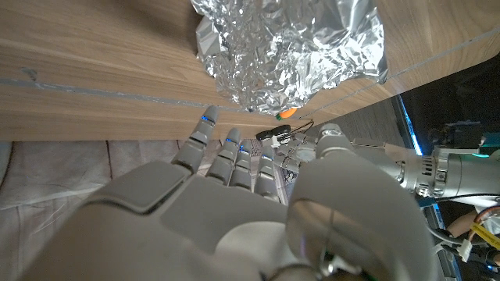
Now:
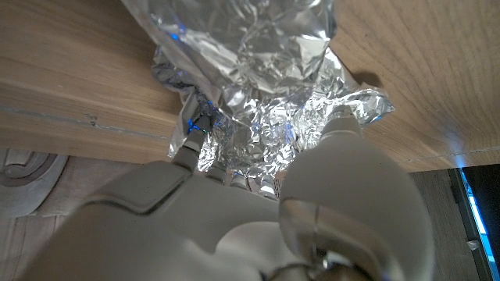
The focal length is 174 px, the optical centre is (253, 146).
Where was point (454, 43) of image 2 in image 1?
out of view
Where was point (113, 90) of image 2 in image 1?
[47, 25]
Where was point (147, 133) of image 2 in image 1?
[100, 89]
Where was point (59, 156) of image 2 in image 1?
[2, 143]
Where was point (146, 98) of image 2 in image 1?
[88, 35]
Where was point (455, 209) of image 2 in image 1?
[400, 141]
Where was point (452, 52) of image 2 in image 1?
out of view
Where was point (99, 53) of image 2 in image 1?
out of view
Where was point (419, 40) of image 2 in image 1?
out of view
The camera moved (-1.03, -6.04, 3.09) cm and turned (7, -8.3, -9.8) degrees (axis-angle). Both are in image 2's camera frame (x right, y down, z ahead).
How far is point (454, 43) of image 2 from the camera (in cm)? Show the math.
In image 1: out of view, so can't triangulate
Depth by eye ≈ 13.1 cm
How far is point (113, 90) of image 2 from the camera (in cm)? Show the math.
In image 1: (47, 25)
Lens distortion: small, but non-square pixels can throw off triangulation
Depth by eye ≈ 17.1 cm
